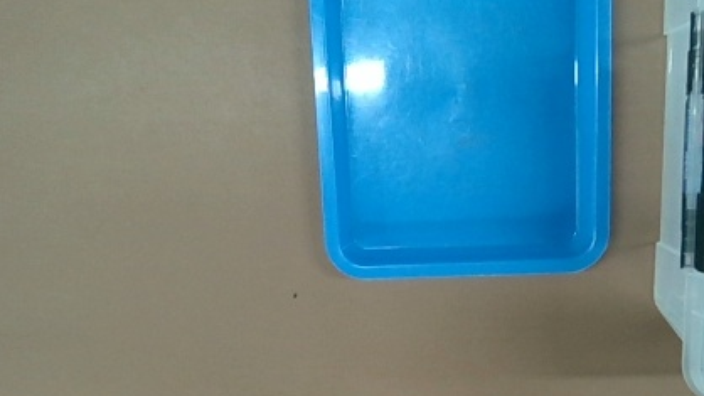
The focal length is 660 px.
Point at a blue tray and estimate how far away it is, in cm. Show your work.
Location: (464, 7)
Edge pixels: (315, 89), (608, 79)
Size in the image = sqrt((608 - 315)^2 + (89 - 79)^2) = 293 px
True size ≈ 26.3 cm
Depth = focal length * true size / size in the image = 660 * 26.3 / 293 = 59.2 cm
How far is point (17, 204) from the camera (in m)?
0.66
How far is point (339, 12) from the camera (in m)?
0.60
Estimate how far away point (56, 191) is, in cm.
65.6
